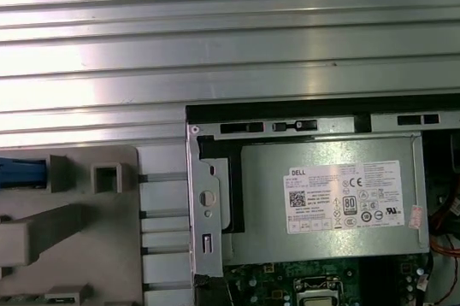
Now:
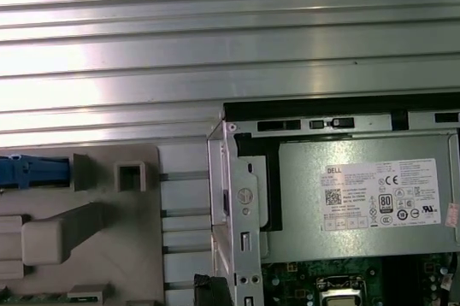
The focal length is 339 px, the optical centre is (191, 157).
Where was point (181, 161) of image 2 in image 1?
[160, 162]
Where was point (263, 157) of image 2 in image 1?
[225, 160]
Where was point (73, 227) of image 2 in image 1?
[46, 229]
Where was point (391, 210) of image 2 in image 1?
[355, 212]
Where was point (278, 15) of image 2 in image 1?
[257, 17]
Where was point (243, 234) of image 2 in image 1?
[204, 236]
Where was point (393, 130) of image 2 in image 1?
[356, 132]
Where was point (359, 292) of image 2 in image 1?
[336, 293]
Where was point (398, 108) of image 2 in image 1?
[361, 111]
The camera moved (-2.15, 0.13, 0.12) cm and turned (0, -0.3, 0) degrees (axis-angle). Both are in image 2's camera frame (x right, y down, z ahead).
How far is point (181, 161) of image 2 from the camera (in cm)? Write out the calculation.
In image 1: (160, 162)
Lens distortion: small
With the camera's turn undone = (160, 162) rotated by (0, 0.3, 0) degrees = (162, 162)
Disparity in x = 162 - 181 = -19 px
Pixels from centre = 162 - 191 = -29 px
Depth = (focal length * move right - pixels from centre * move ahead) / disparity = (339 * (-2.15) - (-29) * 0.12) / (-19) = (-728.85 - (-3.48)) / (-19) = -725.37 / (-19) = 38.2 cm
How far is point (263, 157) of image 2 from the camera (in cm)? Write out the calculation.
In image 1: (225, 160)
Lens distortion: small
With the camera's turn undone = (225, 160) rotated by (0, 0.3, 0) degrees = (227, 160)
Disparity in x = 227 - 263 = -36 px
Pixels from centre = 227 - 191 = 36 px
Depth = (focal length * move right - pixels from centre * move ahead) / disparity = (339 * (-2.15) - 36 * 0.12) / (-36) = (-728.85 - 4.32) / (-36) = -733.17 / (-36) = 20.4 cm
